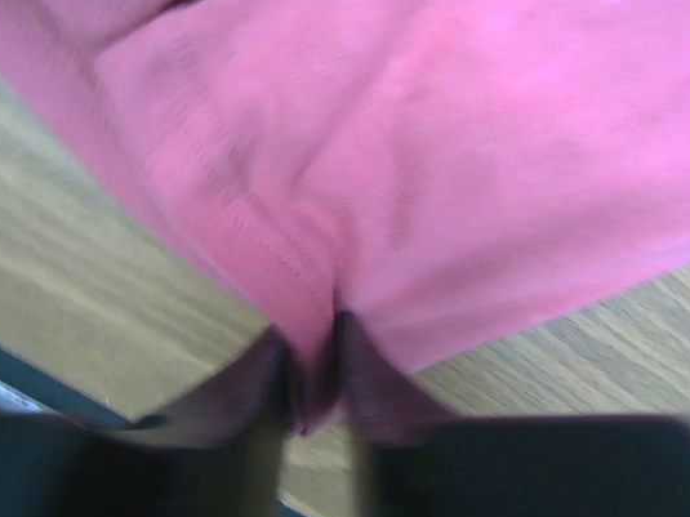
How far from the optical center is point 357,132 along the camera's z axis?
0.403 feet

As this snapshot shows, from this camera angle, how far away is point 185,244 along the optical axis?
13.8 cm

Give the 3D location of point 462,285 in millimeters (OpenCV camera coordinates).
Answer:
(31, 7, 136)

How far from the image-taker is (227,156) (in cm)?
12.6

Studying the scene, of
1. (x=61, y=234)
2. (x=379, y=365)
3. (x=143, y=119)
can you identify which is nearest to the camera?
(x=379, y=365)

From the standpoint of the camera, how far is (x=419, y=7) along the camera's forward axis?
113 millimetres

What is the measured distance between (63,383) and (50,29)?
0.11 metres

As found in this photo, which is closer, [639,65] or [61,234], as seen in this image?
[639,65]

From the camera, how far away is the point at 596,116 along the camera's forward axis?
0.12 m

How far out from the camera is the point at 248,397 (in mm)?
90

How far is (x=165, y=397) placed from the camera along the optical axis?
16.6 centimetres

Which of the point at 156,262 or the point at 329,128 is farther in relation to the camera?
the point at 156,262

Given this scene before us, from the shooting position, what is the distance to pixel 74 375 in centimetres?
16.2

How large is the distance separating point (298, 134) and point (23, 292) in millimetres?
100

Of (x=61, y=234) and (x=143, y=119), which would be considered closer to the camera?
(x=143, y=119)

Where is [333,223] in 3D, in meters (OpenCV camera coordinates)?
(-0.003, -0.009, 0.131)

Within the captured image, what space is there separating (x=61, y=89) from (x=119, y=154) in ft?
0.07

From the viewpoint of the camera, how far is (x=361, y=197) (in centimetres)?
12.7

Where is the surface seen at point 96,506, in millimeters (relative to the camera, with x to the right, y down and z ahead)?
(-21, 21, 43)

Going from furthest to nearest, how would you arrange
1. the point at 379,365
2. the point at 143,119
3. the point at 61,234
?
the point at 61,234, the point at 143,119, the point at 379,365

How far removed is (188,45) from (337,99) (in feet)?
0.12

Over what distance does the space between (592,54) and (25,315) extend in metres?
0.17

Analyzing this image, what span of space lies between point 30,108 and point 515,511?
0.469 feet
